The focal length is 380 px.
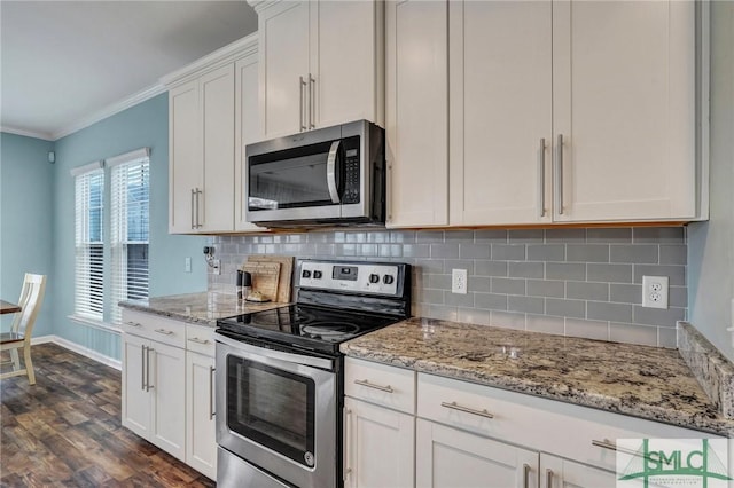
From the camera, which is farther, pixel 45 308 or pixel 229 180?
pixel 45 308

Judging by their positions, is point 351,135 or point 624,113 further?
point 351,135

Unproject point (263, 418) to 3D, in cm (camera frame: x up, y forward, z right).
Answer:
(-77, 168, -46)

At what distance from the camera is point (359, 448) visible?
1.40 m

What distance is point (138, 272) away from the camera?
375cm

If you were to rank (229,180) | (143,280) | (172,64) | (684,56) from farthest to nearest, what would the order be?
(143,280) > (172,64) > (229,180) > (684,56)

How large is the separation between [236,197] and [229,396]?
3.75 ft

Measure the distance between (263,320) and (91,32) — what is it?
2.31m

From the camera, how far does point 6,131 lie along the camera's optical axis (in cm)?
458

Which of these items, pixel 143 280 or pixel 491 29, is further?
pixel 143 280

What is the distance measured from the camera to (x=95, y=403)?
310 cm

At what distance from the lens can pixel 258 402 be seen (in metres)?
1.70

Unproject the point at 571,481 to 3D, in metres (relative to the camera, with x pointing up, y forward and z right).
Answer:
(-0.63, 1.01, 0.55)

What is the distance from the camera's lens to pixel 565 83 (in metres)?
1.29

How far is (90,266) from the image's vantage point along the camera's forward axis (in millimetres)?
4398

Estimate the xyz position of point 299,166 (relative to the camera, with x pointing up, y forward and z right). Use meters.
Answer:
(0.37, 1.83, -0.32)

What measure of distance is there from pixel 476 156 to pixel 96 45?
2828 mm

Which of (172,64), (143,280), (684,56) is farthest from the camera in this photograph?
(143,280)

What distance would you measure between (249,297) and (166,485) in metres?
1.09

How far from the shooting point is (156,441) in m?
2.25

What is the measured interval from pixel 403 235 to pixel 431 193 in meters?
0.44

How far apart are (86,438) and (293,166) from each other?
2358 millimetres

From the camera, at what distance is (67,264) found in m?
4.75
